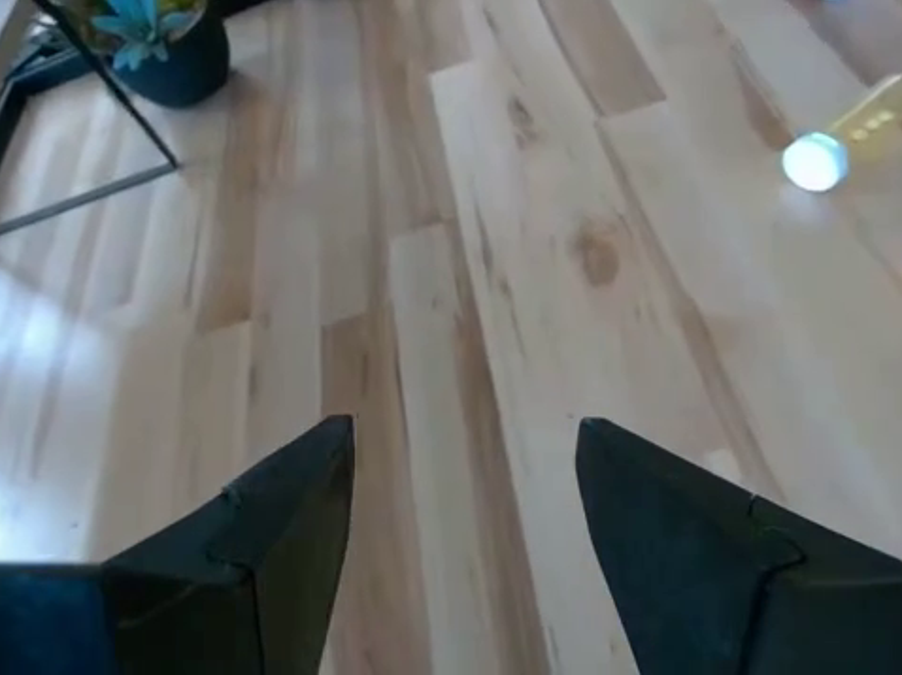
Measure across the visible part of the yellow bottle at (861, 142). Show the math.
Physical size ≈ 2.3 cm
Edge pixels: (844, 118), (871, 156)
Size in pixels = √((871 − 844)² + (156 − 118)²) = 47 px
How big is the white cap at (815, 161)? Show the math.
Physical size ≈ 2.8 cm
Edge pixels: (794, 140), (837, 183)
Size in pixels = √((837 − 794)² + (183 − 140)²) = 61 px
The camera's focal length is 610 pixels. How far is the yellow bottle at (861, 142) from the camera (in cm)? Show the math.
Depth = focal length × physical size ÷ size in pixels = 610 × 2.3 ÷ 47 = 29.9 cm
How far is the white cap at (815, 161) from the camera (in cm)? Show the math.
Depth = focal length × physical size ÷ size in pixels = 610 × 2.8 ÷ 61 = 28.0 cm
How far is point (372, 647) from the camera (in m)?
0.245
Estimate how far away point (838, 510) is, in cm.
22.1
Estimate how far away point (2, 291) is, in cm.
45.8
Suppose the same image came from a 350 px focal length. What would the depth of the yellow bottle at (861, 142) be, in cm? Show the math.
Depth = focal length × physical size ÷ size in pixels = 350 × 2.3 ÷ 47 = 17.1 cm
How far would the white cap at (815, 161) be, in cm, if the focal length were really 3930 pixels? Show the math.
Depth = focal length × physical size ÷ size in pixels = 3930 × 2.8 ÷ 61 = 180.4 cm
